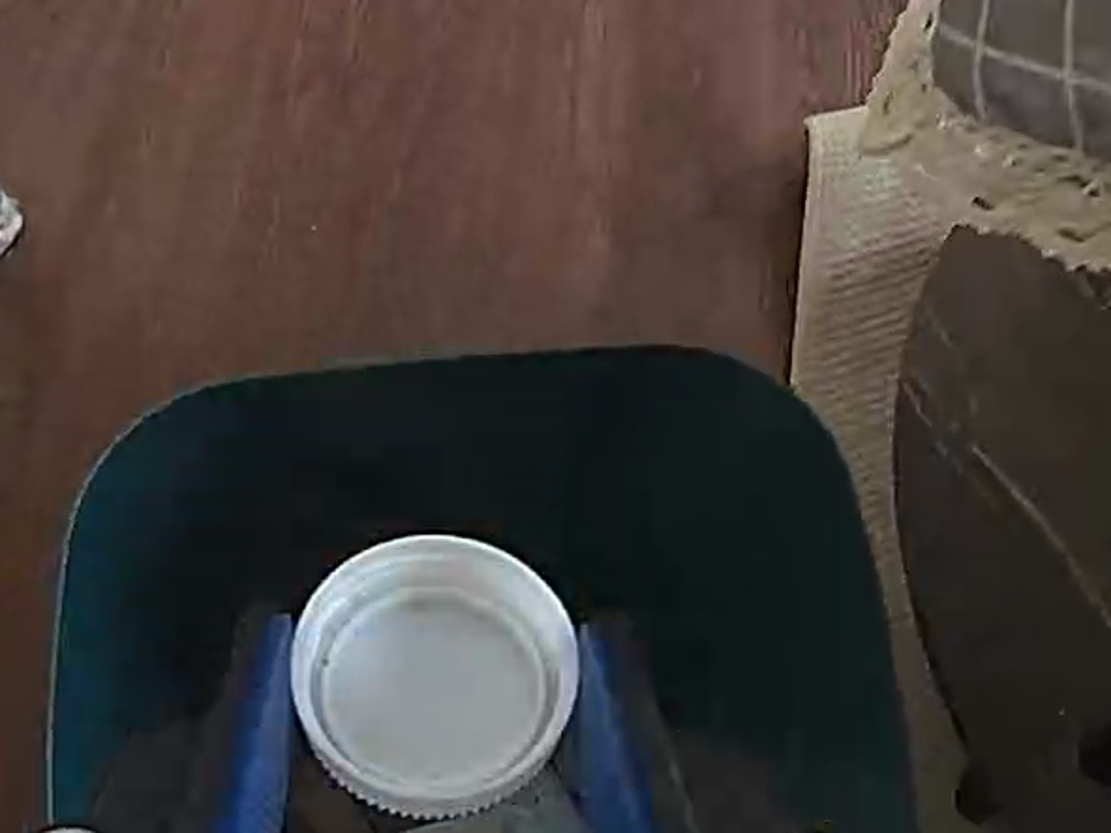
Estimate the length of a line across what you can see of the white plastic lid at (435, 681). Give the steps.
True span ~ 3.1 cm
Endpoints: (435, 535), (435, 818)
Span in the image = 818 - 535 = 283 px
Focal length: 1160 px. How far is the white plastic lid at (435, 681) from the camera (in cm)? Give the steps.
Depth = focal length * true span / span in the image = 1160 * 3.1 / 283 = 12.7 cm
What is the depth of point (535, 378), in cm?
33.8
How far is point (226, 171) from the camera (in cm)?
72.5
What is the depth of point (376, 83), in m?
0.76
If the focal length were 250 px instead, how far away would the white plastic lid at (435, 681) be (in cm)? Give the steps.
Depth = focal length * true span / span in the image = 250 * 3.1 / 283 = 2.7 cm
